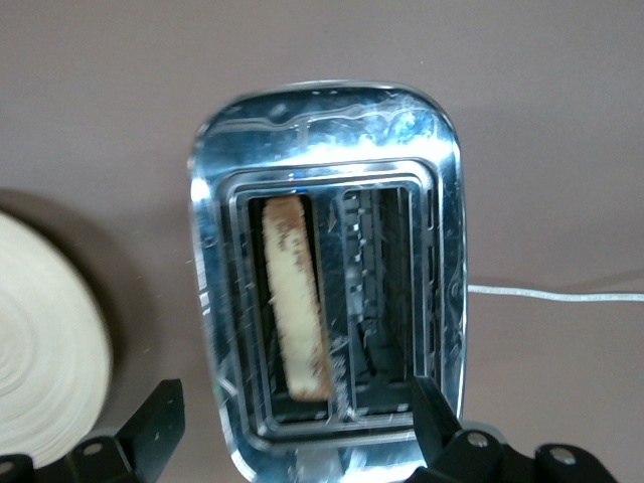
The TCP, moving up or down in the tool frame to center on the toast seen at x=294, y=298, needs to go 3 cm up.
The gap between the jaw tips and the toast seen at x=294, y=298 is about 4 cm.
